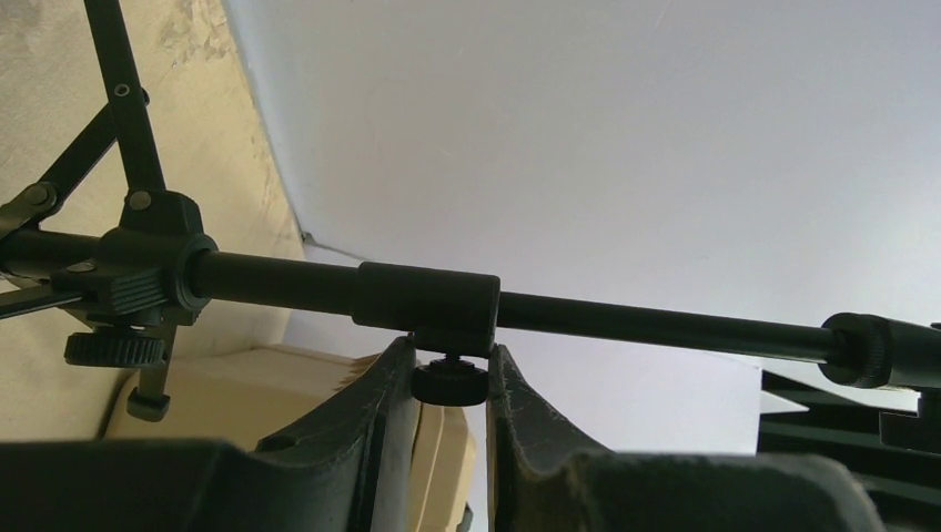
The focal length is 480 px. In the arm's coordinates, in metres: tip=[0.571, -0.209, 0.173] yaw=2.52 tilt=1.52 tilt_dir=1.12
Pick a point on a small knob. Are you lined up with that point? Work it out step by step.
Small knob: at (449, 384)
Spot straight below the gripper: (153, 289)
Offset right in the picture ≈ 0.005 m
Offset up in the picture ≈ 0.018 m (measured parallel to the ground, though from here the point appears below the landing spot)
Picture right, in the arm's axes = (cos(yaw), sin(yaw)) = (cos(2.52), sin(2.52)) = (-0.813, 0.582)
Picture up, in the arm's axes = (-sin(yaw), cos(yaw)) = (-0.582, -0.813)
Move = offset right * picture right + offset up * picture up = 0.005 * (-0.813, 0.582) + 0.018 * (-0.582, -0.813) = (-0.015, -0.012) m
New position = tip + move = (0.571, -0.209) + (-0.015, -0.012) = (0.556, -0.221) m
Length of the move = sqrt((-0.015)^2 + (-0.012)^2) = 0.019 m
Lined up (within 0.02 m)? 0.019 < 0.02, so yes
